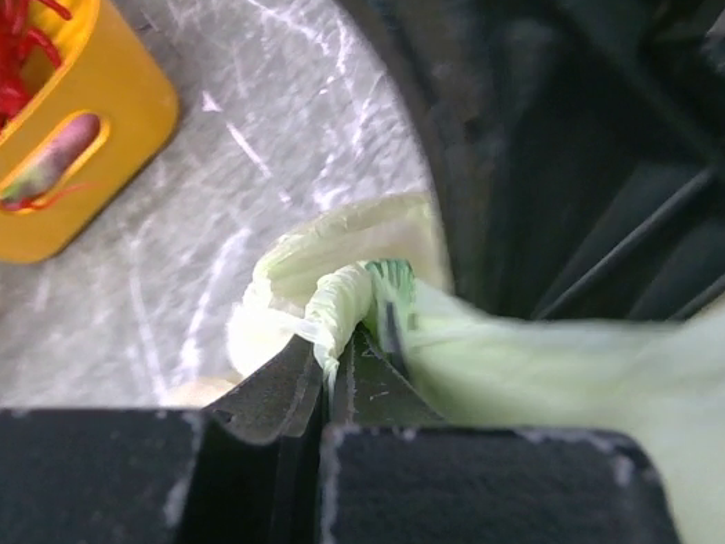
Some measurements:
Guess how far pixel 166,136 is from the lens. Use centimetres. No need to be exact. Return JSON.
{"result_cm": 40}
Pixel 100,234 or pixel 609,332, farther from camera? Return JSON.
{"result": "pixel 100,234"}
Estimate the distance that separates pixel 424,40 and pixel 575,140. Use centimetres. No need to be exact. Return JSON.
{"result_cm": 3}
Measured from the camera, is pixel 424,40 farther than pixel 445,261? Return JSON.
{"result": false}
how far pixel 445,261 from pixel 609,332
Use centimetres. No need to be exact. Return JSON.
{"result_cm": 4}
Depth to pixel 468,213, please. Use centimetres. No need to be exact. Return JSON.
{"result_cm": 11}
What is the direct line distance between pixel 468,213 and pixel 100,234, in centimetres? No need to be exact. Return JSON.
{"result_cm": 37}
5.4 cm — is pixel 575,140 closer than that to the camera? Return JSON.
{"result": false}
